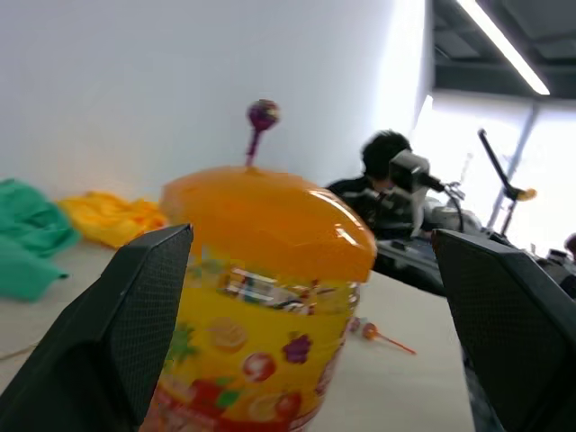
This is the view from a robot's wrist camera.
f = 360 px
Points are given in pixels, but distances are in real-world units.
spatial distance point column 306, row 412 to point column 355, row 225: 11 cm.
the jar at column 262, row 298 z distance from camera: 17 cm.
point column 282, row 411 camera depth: 19 cm.
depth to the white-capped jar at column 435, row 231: Not in this picture.
